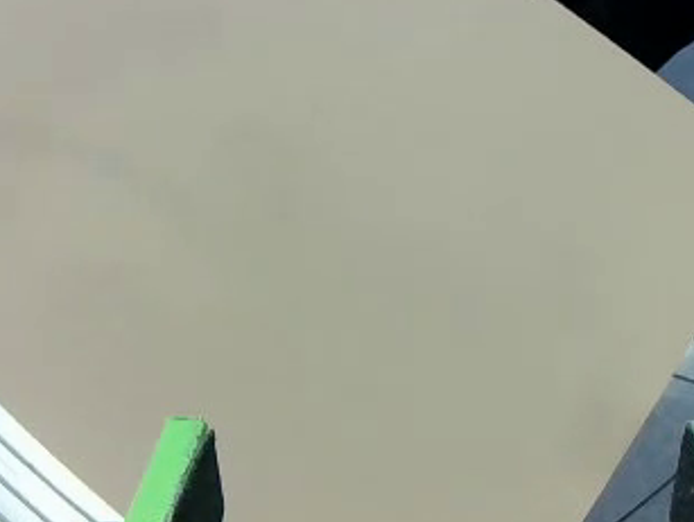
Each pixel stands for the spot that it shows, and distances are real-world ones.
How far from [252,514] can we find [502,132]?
0.383 m

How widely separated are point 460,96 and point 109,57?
313 millimetres

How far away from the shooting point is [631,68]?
732mm

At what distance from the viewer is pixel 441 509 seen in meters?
0.611

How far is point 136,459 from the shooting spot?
0.602 meters

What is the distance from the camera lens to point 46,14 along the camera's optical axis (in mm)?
696

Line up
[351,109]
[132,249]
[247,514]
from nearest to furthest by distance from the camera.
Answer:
[247,514], [132,249], [351,109]

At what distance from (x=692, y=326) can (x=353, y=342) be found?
0.295m

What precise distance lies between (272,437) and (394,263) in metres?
0.170

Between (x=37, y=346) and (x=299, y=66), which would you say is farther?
(x=299, y=66)

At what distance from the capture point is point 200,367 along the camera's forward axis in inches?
24.62

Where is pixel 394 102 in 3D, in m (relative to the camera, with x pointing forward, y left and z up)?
(0.699, -0.040, 0.136)

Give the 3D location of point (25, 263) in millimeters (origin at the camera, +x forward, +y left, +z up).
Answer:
(634, 262, -5)

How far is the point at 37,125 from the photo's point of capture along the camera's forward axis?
2.186 feet

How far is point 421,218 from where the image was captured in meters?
0.672

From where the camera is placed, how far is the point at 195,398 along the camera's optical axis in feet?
2.031

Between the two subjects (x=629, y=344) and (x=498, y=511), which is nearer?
(x=498, y=511)

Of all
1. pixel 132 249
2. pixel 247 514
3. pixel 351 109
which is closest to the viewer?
pixel 247 514

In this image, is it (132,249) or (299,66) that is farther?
(299,66)

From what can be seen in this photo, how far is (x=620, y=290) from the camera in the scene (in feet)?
2.200

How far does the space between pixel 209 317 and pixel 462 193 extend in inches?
9.16

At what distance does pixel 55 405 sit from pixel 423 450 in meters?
0.288

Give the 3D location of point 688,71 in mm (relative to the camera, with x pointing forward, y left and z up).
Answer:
(1765, -795, 442)
